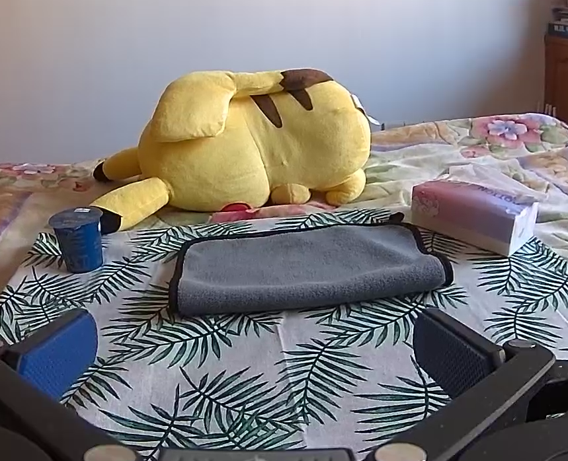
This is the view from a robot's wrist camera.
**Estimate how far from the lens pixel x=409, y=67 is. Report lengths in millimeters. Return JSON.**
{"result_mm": 1768}

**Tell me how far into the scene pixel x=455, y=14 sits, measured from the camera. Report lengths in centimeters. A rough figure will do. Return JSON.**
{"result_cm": 169}

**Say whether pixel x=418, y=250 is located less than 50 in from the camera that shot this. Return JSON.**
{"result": true}

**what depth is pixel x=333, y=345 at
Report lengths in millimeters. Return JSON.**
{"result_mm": 434}

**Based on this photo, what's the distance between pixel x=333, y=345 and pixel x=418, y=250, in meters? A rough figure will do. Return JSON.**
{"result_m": 0.19}

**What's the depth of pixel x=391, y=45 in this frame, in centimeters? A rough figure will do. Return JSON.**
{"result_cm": 173}

